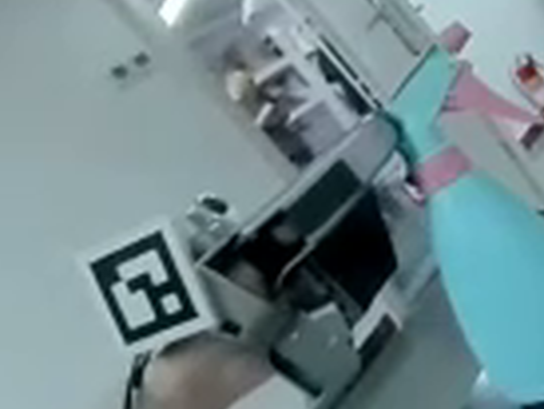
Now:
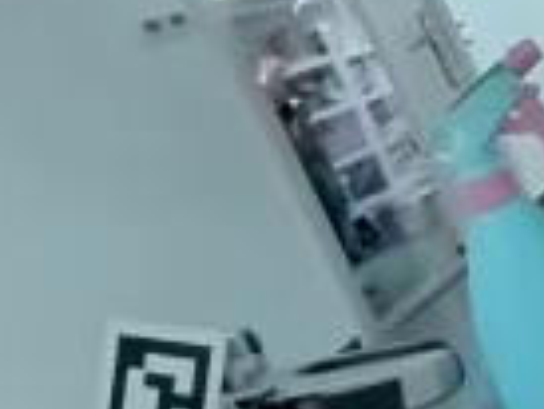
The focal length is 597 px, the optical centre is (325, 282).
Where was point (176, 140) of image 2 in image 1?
[170, 172]
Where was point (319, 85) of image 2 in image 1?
[285, 87]
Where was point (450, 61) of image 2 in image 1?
[407, 31]
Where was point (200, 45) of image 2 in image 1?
[167, 77]
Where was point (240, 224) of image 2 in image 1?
hidden
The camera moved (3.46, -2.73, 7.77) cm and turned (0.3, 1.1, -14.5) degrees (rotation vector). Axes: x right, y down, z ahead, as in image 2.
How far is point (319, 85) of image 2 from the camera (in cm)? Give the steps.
Match in image 1: (285, 87)
Lens distortion: small
With the camera's turn undone = (285, 87) rotated by (-0.3, -1.1, 14.5) degrees = (323, 85)
Shift in x = 323 - 319 = 4 px, too small to triangulate
Estimated depth ≈ 468.4 cm
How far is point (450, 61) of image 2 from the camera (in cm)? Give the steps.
Match in image 1: (407, 31)
Lens distortion: too large to triangulate
Estimated depth ≈ 203.1 cm
